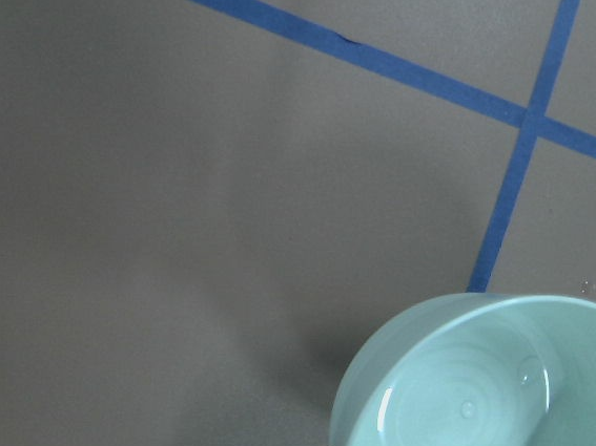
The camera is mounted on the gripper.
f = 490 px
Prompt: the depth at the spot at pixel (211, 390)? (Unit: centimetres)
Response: 21.6 cm

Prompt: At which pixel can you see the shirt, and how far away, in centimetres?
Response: not visible

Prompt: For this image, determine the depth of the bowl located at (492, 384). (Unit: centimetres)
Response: 20.3 cm

